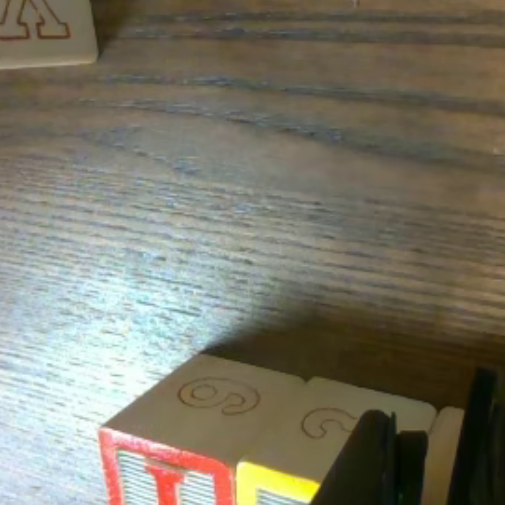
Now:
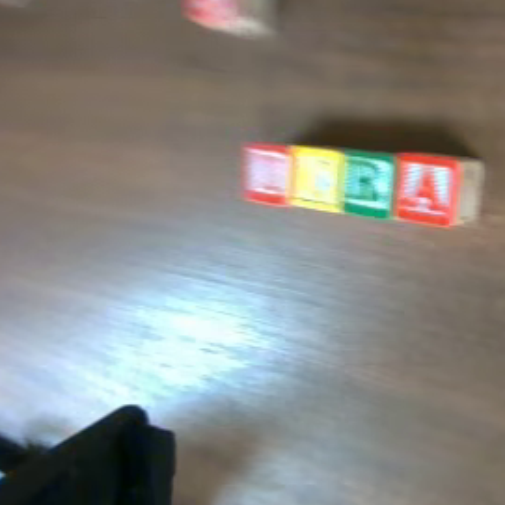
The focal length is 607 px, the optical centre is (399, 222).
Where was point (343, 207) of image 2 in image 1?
out of view
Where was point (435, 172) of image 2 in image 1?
out of view
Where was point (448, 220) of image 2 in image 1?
out of view
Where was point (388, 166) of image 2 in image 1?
out of view
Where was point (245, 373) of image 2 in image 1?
out of view
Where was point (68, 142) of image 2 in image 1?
out of view
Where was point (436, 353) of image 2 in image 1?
out of view
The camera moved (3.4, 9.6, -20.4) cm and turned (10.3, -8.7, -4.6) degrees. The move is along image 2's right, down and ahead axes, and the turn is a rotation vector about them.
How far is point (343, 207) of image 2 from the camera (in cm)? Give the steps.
Same point in image 1: out of view, so can't triangulate
Depth by eye ≈ 29.5 cm
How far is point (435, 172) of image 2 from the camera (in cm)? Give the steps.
Same point in image 1: out of view, so can't triangulate
Depth by eye ≈ 27.1 cm
